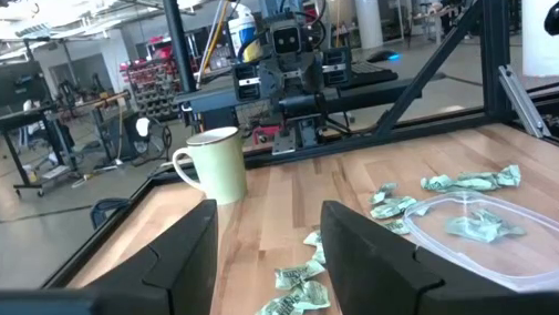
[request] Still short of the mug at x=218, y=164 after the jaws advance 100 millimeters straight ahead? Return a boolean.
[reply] true
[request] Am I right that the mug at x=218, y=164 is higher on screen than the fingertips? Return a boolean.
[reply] true
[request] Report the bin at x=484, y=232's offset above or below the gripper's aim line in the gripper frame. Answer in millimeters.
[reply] down 116
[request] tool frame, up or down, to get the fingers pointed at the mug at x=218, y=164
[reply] down
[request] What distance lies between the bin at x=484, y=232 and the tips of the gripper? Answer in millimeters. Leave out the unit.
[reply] 293
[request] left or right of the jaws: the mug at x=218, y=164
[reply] left
